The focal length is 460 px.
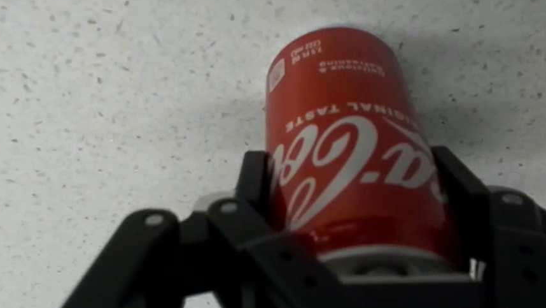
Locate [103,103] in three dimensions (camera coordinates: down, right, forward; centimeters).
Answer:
(-2.3, -7.9, 21.2)

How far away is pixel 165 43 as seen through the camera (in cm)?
19.0

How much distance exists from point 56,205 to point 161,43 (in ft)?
0.437

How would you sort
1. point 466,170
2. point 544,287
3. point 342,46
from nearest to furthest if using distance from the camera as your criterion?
point 544,287 → point 466,170 → point 342,46

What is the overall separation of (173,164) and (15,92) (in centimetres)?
8.1

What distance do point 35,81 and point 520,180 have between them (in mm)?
244

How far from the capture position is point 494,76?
201 millimetres

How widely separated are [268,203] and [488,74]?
0.120 meters

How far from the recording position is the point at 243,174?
0.147m

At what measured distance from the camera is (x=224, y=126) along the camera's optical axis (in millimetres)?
223

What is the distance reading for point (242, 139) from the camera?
9.02 inches

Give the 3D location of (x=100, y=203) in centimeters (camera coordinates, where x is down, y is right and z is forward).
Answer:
(2.8, -9.9, 26.5)

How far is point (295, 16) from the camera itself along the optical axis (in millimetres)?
181

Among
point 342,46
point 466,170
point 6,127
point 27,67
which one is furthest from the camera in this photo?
point 6,127

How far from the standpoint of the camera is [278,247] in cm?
9.7

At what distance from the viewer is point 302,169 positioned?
0.138 metres

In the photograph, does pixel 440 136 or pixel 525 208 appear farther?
pixel 440 136

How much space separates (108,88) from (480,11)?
0.521 feet

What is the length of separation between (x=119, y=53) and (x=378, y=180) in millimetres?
124

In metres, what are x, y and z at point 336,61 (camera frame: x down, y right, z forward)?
(-0.033, 0.022, 0.163)

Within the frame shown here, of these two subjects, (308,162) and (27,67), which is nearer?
(308,162)

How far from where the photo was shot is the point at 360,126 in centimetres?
14.1

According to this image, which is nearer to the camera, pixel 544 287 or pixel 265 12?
pixel 544 287
